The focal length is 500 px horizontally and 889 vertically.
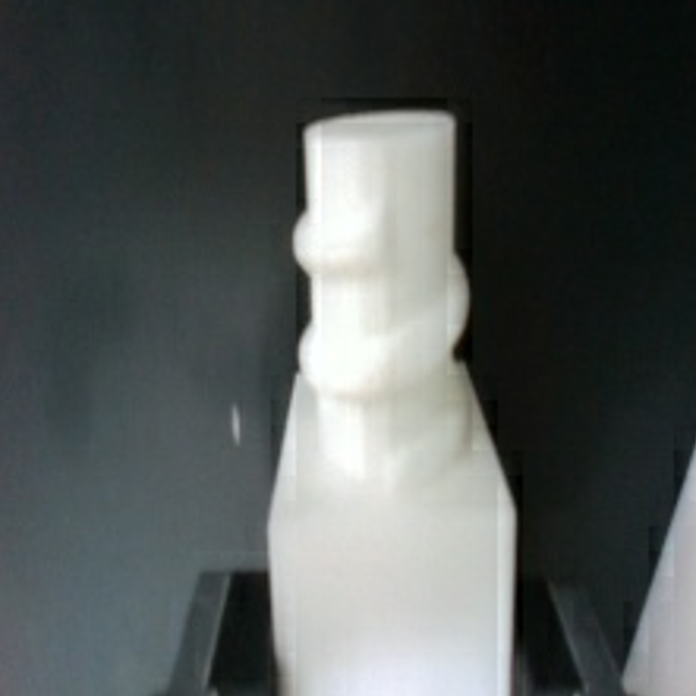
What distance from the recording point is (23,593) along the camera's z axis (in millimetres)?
104

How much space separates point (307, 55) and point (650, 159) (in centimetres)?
5.8

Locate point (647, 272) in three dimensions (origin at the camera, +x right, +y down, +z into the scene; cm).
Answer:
(5.2, -0.7, 8.7)

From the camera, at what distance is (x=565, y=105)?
82 millimetres

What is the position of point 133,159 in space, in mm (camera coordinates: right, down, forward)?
(-37, -18, 86)

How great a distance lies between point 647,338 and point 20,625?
0.128 meters

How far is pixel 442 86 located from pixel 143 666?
8.9 centimetres

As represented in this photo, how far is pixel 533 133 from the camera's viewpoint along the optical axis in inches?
3.27

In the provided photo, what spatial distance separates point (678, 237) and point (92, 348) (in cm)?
10.5

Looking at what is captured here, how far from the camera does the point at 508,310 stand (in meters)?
0.089

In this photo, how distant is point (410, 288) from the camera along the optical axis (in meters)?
0.061

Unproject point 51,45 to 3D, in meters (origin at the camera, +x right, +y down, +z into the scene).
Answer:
(-0.049, -0.028, 0.083)

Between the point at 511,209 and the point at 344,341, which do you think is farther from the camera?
the point at 511,209

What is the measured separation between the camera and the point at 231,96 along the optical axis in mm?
84

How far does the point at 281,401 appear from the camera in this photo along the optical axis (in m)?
0.094

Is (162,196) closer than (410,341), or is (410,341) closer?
(410,341)

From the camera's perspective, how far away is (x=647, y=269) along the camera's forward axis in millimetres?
87

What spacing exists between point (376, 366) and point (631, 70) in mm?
54

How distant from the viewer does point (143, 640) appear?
0.344 ft
